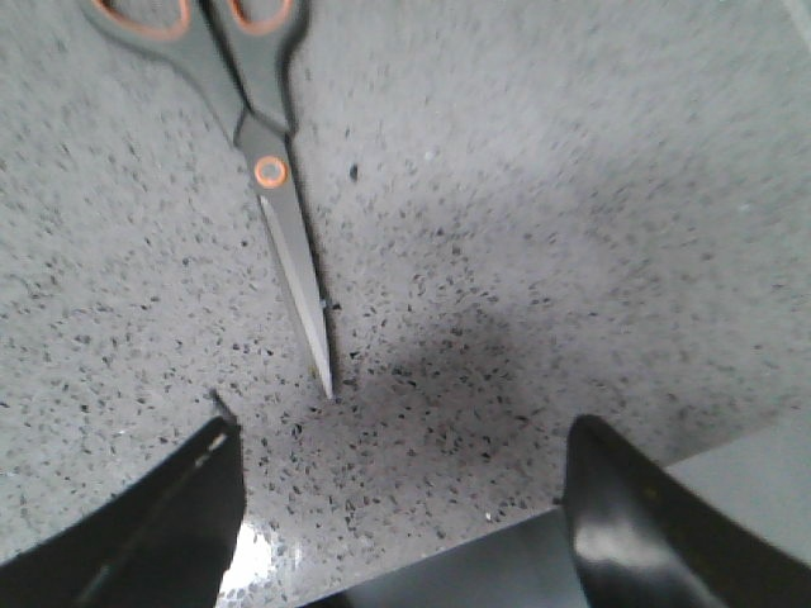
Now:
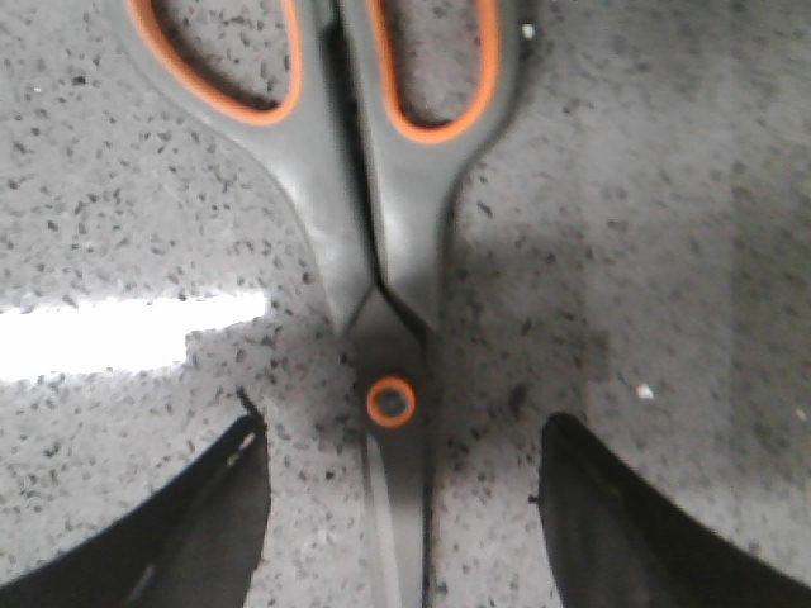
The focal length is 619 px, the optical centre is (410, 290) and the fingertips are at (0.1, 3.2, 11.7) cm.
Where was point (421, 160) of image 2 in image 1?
[259, 42]
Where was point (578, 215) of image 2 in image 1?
[359, 68]
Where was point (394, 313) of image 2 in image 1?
[262, 124]
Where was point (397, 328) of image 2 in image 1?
[265, 132]
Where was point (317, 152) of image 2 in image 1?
[201, 49]
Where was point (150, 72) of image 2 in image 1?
[99, 20]
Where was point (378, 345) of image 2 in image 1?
[255, 143]
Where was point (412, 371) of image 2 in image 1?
[280, 155]
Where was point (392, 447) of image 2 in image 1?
[278, 203]
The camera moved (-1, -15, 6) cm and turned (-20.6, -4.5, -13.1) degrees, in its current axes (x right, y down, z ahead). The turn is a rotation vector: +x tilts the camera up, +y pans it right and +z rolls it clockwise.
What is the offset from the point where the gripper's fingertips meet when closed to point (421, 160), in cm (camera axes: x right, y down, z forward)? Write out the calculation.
In image 1: (259, 42)
Lens distortion: small
Without the rotation = (259, 42) rotated by (20.6, 4.5, 13.1) degrees = (381, -300)
Shift in y = -300 − 160 = -460 px
Pixels from centre = -300 − 290 = -590 px
Depth = (focal length × move down − pixels from centre × move ahead) / shift = (619 × (-15) − (-590) × 6) / (-460) = (-9285 − (-3540)) / (-460) = -5745 / (-460) = 12.5 cm
Right of the camera = (x − centre x) × depth / focal length = (421 − 410) × 12.5 / 619 = 0.2 cm
Down from the camera = (y − centre y) × depth / focal length = (160 − 290) × 12.5 / 619 = -2.6 cm
Offset = (right, down, depth) − fingertips = (0.2, -2.6, 12.5) − (0.1, 3.2, 11.7) = (0.1, -5.8, 0.8) cm
Would closing now pinch that exact spot? no
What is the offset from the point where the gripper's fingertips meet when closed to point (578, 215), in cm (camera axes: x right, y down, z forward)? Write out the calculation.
In image 1: (359, 68)
Lens distortion: small
Without the rotation = (359, 68) rotated by (20.6, 4.5, 13.1) degrees = (495, -235)
Shift in y = -235 − 215 = -450 px
Pixels from centre = -235 − 290 = -525 px
Depth = (focal length × move down − pixels from centre × move ahead) / shift = (619 × (-15) − (-525) × 6) / (-450) = (-9285 − (-3150)) / (-450) = -6135 / (-450) = 13.6 cm
Right of the camera = (x − centre x) × depth / focal length = (578 − 410) × 13.6 / 619 = 3.7 cm
Down from the camera = (y − centre y) × depth / focal length = (215 − 290) × 13.6 / 619 = -1.6 cm
Offset = (right, down, depth) − fingertips = (3.7, -1.6, 13.6) − (0.1, 3.2, 11.7) = (3.6, -4.8, 1.9) cm
Would closing now pinch that exact spot? no
